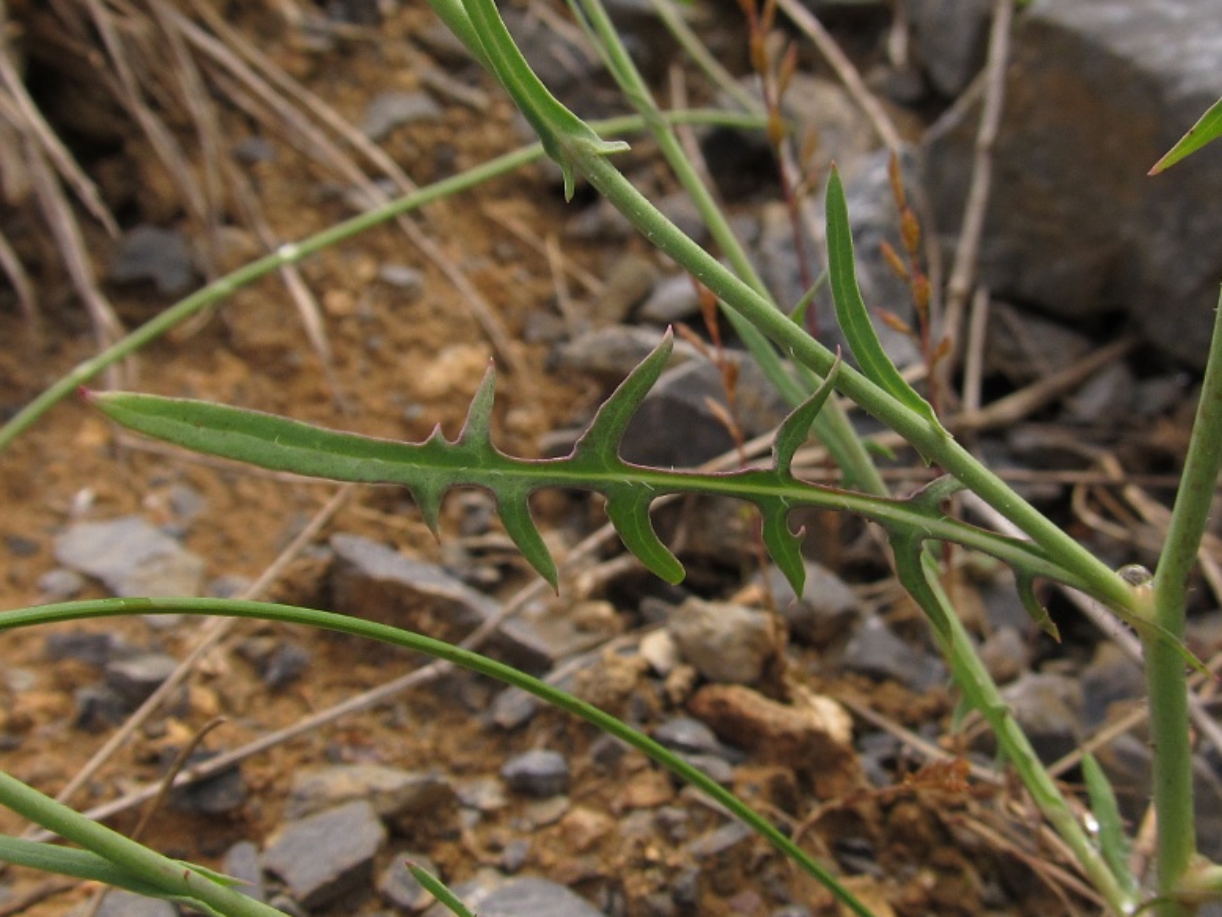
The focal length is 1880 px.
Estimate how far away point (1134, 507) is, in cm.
30.3
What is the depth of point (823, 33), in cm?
38.1
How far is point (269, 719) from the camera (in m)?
0.258
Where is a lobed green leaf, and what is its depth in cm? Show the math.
Position in the image: (571, 474)
Edges: (93, 398), (1057, 574)
Apparent size = sqrt((1057 - 93)^2 + (574 - 398)^2) = 980 px
Actual size ≈ 9.6 cm
Depth = focal length * actual size / apparent size = 1880 * 9.6 / 980 = 18.4 cm
